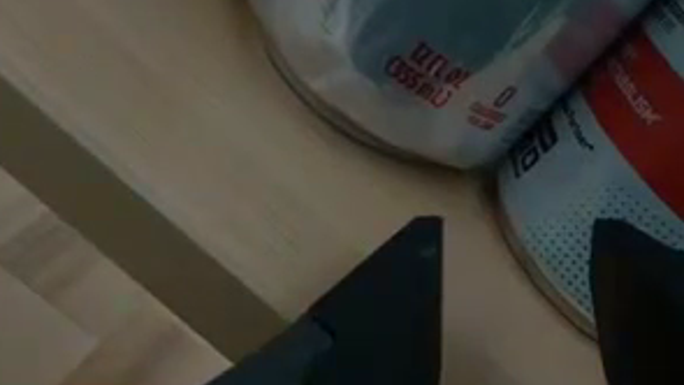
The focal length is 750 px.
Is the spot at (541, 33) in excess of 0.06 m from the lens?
Yes.
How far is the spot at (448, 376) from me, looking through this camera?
Relative to the camera, the spot at (448, 376) sits at a depth of 0.107 m.
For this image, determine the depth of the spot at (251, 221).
Relative to the camera, the spot at (251, 221) sits at a depth of 0.106 m.
